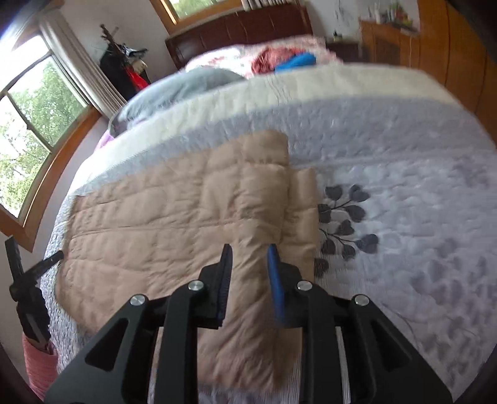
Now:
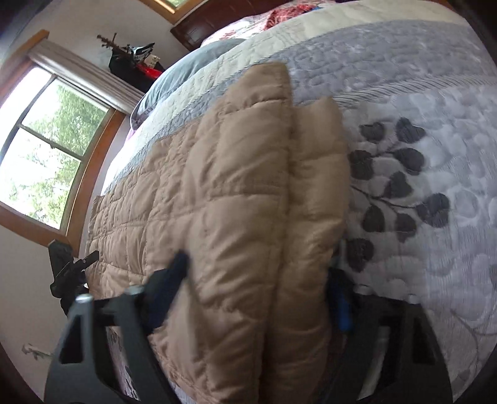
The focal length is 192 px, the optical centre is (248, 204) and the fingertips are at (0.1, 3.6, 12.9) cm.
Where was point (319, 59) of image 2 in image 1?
[305, 126]
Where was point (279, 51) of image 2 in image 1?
[273, 107]
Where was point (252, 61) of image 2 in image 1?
[247, 109]
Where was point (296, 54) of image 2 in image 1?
[288, 116]
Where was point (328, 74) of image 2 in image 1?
[310, 142]
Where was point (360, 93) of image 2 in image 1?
[330, 163]
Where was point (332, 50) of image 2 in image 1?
[317, 120]
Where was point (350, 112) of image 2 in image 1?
[321, 176]
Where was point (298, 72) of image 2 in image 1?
[288, 134]
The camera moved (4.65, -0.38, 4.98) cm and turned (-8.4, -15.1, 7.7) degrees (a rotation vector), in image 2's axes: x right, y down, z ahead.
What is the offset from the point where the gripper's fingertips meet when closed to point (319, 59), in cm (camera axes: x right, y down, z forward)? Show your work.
Same point in image 1: (305, 126)
Lens distortion: too large to triangulate
Depth by eye ≈ 14.8 cm
Right of the camera ≈ 7.5 cm
Down from the camera ≈ -15.2 cm
From the fingertips = (right, down, depth) - fingertips = (7.5, -15.2, 14.8) - (0.1, 3.6, 12.9) = (7.4, -18.8, 1.9) cm
Would the fingertips close on that exact spot? no
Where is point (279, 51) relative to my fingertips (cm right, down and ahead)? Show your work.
Same point in image 1: (273, 107)
Lens distortion: too large to triangulate
Depth by eye ≈ 19.7 cm
Right of the camera ≈ 4.2 cm
Down from the camera ≈ -20.8 cm
From the fingertips = (right, down, depth) - fingertips = (4.2, -20.8, 19.7) - (0.1, 3.6, 12.9) = (4.1, -24.4, 6.8) cm
Would the fingertips close on that exact spot? no
